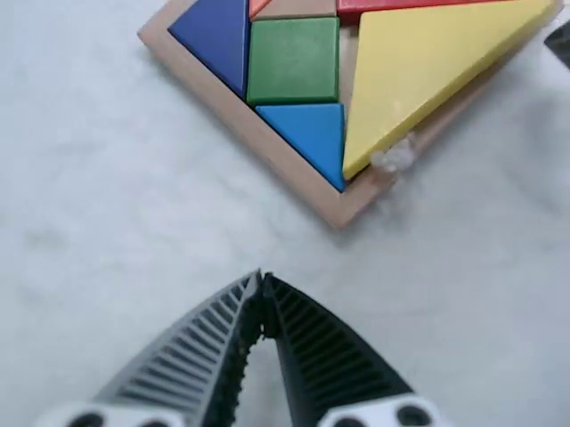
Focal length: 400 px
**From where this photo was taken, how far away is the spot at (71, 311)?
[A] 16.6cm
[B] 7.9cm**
A

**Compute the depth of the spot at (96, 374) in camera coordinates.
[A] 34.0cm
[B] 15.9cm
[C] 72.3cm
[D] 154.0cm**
B

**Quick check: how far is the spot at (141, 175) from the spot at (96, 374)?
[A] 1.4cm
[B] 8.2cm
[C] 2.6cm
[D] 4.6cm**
B

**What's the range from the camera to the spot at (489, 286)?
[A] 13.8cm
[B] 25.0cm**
A

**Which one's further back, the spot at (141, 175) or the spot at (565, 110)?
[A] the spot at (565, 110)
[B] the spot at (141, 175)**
B

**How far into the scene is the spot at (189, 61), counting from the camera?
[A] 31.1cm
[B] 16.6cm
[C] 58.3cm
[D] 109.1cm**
B

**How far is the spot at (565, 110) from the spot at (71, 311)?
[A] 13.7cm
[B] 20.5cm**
B

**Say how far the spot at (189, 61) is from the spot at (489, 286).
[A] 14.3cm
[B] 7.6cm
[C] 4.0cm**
A

